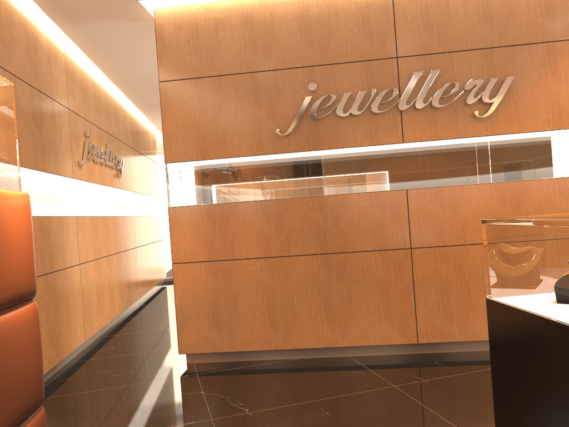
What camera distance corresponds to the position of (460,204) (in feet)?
13.9

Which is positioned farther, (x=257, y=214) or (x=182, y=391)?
(x=257, y=214)

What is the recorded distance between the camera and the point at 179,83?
448 centimetres

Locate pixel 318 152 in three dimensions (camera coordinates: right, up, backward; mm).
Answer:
(303, 539, -4366)

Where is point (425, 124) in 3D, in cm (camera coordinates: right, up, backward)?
(122, 77, -427)

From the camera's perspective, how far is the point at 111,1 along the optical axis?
14.4 feet

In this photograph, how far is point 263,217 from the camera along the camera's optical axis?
14.5ft

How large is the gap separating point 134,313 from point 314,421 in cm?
481

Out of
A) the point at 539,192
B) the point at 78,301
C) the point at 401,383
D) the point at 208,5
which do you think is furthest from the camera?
the point at 78,301

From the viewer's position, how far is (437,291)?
4269mm

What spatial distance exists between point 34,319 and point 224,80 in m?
2.86

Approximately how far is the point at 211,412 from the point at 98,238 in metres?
3.34

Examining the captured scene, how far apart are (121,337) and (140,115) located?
192 inches

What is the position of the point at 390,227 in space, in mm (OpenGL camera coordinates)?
(924, -124, -4302)

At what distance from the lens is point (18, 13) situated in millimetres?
4174

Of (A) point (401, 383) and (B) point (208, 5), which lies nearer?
(A) point (401, 383)

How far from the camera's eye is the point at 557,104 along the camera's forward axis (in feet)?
13.6

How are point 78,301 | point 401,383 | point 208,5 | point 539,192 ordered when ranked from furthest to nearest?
point 78,301, point 208,5, point 539,192, point 401,383

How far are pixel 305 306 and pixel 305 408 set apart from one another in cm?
118

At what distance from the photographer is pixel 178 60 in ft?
14.7

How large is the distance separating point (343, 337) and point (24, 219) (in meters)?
2.95

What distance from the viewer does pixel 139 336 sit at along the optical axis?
19.0 feet

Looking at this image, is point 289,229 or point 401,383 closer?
point 401,383
